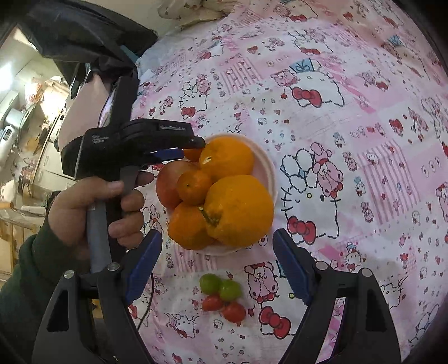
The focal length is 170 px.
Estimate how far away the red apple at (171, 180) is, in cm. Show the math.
Actual size: about 7.8 cm
Edges: (162, 204), (181, 159)
Apparent size = sqrt((181 - 162)^2 + (204 - 159)^2) = 49 px
Depth = focal length * actual size / apparent size = 170 * 7.8 / 49 = 27.1 cm
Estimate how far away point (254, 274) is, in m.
0.222
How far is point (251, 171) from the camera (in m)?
0.245
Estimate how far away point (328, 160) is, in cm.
20.4
